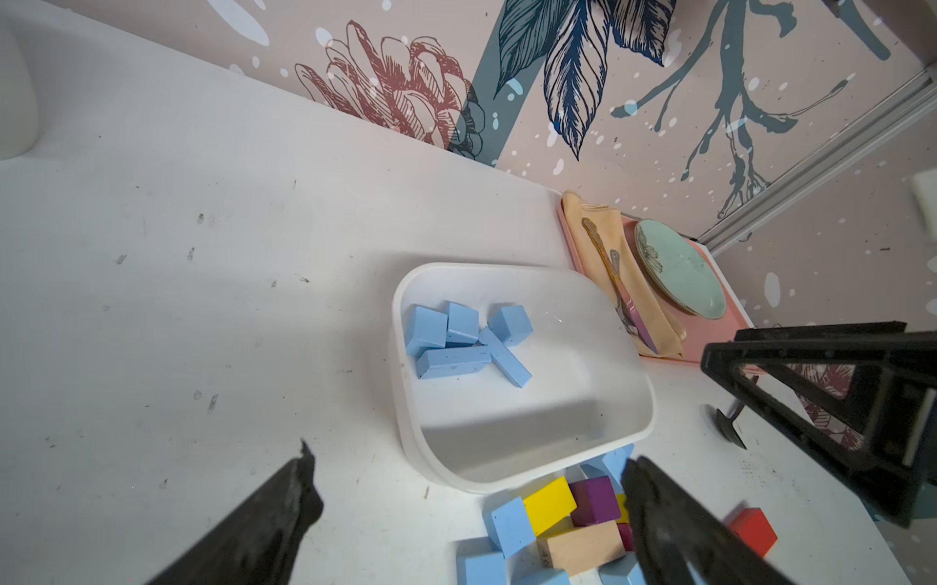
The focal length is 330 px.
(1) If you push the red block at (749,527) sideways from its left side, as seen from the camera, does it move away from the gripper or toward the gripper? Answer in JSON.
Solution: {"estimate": "away from the gripper"}
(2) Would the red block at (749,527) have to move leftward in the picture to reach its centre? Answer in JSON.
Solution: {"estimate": "yes"}
